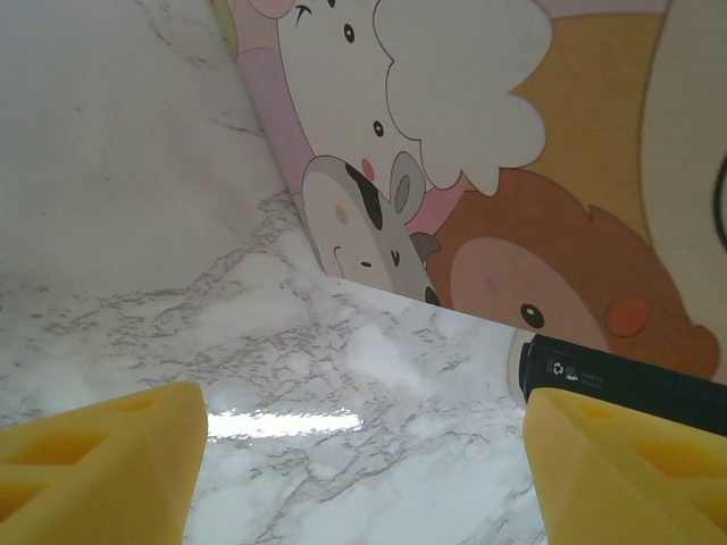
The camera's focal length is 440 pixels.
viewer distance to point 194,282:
13.2 cm
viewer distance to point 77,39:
11.0 cm
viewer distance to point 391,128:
8.8 cm
